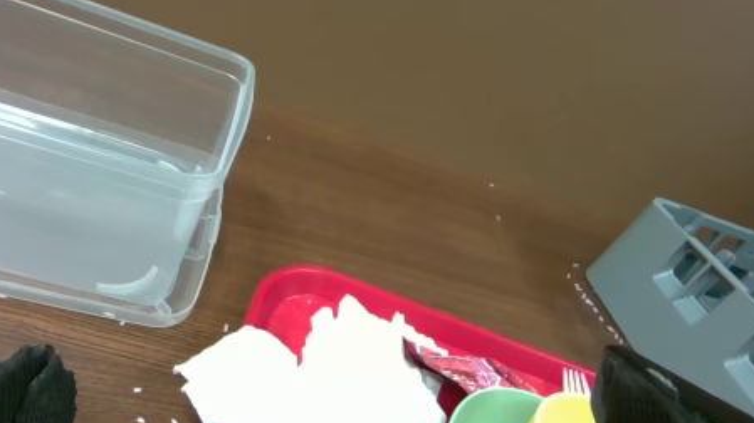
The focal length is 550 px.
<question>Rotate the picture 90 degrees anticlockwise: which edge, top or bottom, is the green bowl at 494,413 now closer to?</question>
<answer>top</answer>
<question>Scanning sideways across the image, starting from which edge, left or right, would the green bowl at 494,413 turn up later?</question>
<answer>left</answer>
